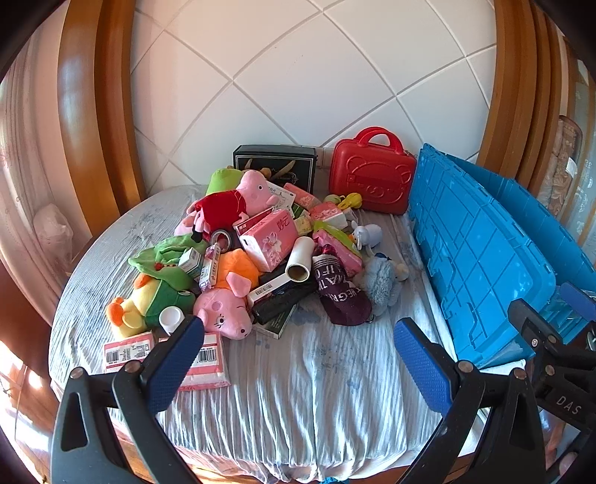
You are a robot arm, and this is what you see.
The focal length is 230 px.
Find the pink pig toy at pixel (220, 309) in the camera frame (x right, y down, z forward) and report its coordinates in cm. (-13.2, 10.3, 37.6)
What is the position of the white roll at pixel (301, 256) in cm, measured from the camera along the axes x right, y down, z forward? (0.9, 1.1, 44.3)
